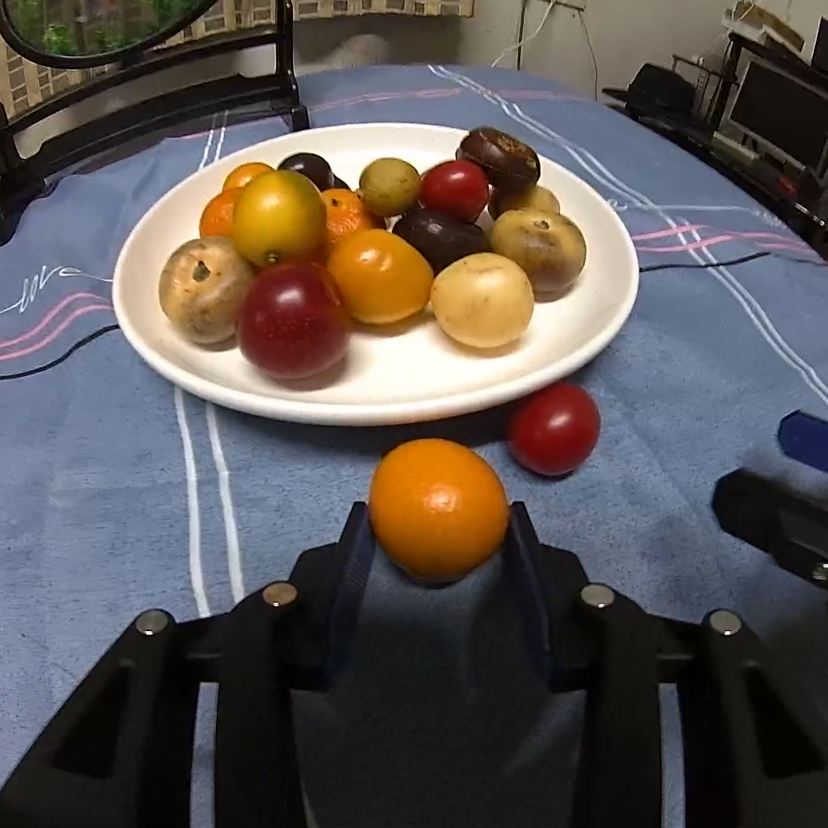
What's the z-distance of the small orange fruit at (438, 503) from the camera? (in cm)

10.3 cm

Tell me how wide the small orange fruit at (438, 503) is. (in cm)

3.5 cm

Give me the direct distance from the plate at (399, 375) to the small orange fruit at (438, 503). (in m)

0.070 m

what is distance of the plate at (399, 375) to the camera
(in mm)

163 mm

